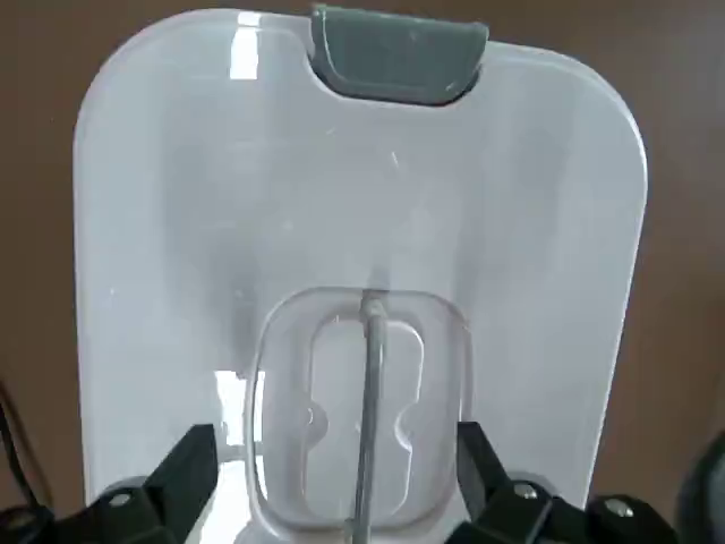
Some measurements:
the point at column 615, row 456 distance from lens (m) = 0.40
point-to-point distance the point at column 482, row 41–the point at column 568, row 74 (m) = 0.04
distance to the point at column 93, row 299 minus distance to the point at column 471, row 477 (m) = 0.05
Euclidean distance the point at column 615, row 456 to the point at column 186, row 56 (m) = 0.45
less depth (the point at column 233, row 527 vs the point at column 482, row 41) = point at column 482, row 41
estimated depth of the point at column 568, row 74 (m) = 0.17
